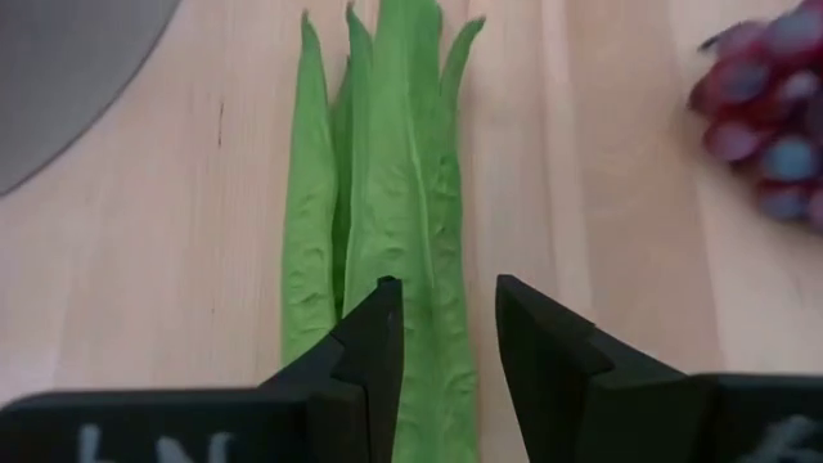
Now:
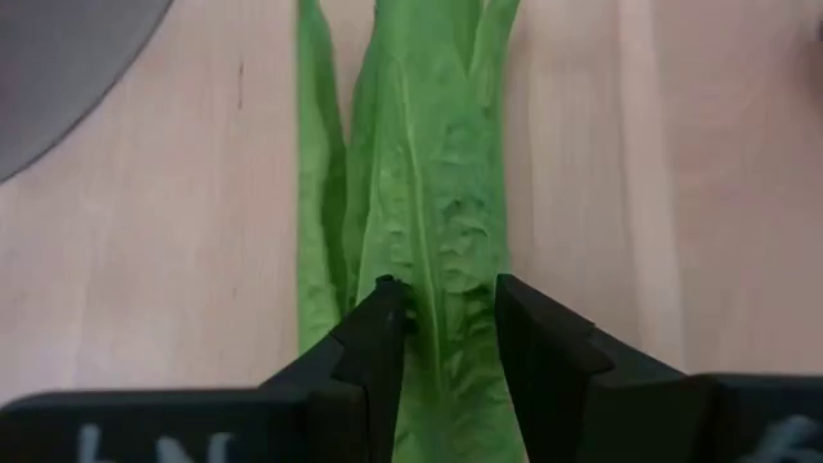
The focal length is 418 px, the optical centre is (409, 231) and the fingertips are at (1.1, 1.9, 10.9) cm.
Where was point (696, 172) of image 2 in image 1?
[603, 207]
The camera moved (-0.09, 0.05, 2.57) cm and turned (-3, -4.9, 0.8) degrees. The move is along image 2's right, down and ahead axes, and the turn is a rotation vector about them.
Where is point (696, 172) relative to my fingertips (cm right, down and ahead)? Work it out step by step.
Match in image 1: (603, 207)
Lens distortion: small
Corrected for the turn = (603, 207) rotated by (3, 4.9, -0.8) degrees = (649, 180)
Parallax in x = 649 - 696 = -47 px
Pixels from centre = 649 - 409 = 240 px
Depth = (focal length * move right - pixels from centre * move ahead) / parallax = (418 * (-0.09) - 240 * 2.57) / (-47) = (-37.62 - 616.8) / (-47) = -654.42 / (-47) = 13.9 cm
Right of the camera = (x - centre x) * depth / focal length = (696 - 409) * 13.9 / 418 = 9.5 cm
Down from the camera = (y - centre y) * depth / focal length = (172 - 231) * 13.9 / 418 = -2.0 cm
Offset = (right, down, depth) - fingertips = (9.5, -2.0, 13.9) - (1.1, 1.9, 10.9) = (8.4, -3.9, 3.0) cm
Between the fingers? no
